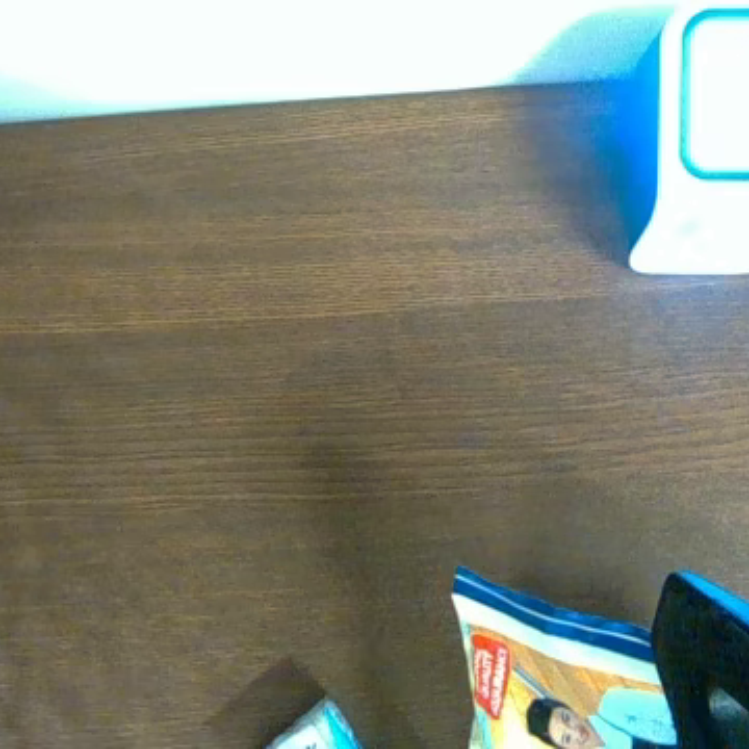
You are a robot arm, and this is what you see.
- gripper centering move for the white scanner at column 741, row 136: Right 210 millimetres, up 32 millimetres
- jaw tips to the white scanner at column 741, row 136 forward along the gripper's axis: 287 millimetres
